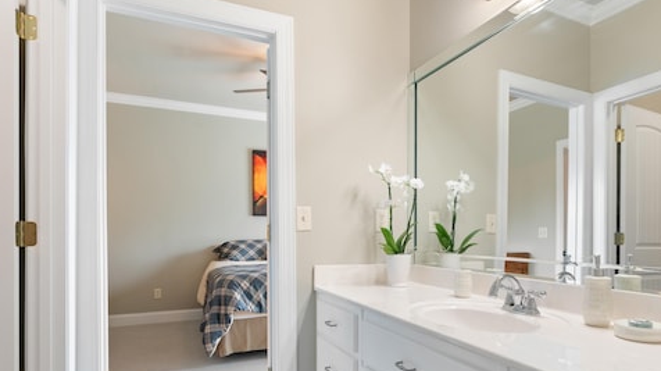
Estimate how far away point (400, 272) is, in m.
2.086
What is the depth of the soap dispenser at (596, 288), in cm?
118.4
